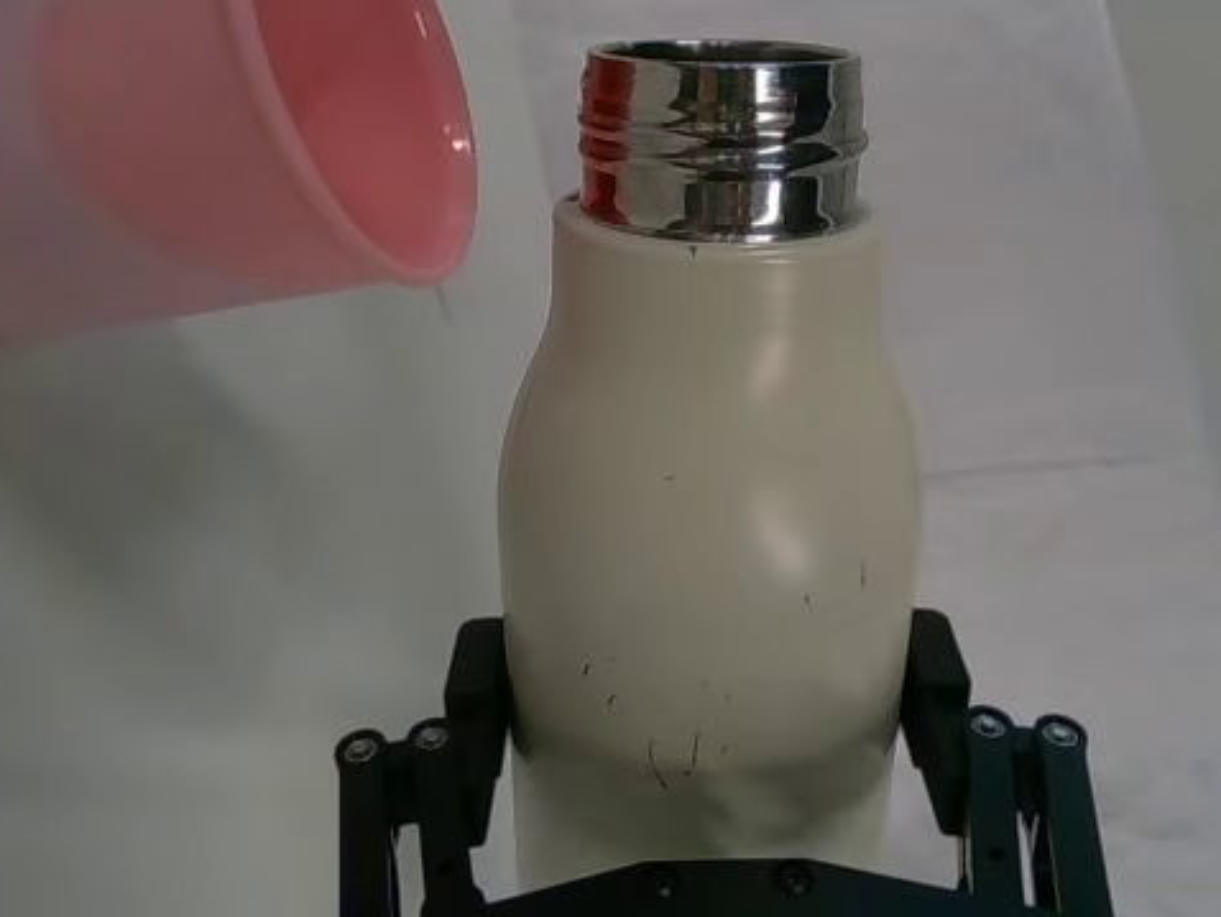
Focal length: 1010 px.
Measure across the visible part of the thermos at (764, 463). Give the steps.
Actual size ≈ 6.1 cm
Edges: (501, 463), (915, 463)
Size in pixels = 915 - 501 = 414 px
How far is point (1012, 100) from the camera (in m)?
0.550
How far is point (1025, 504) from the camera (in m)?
0.537
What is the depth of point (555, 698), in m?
0.149
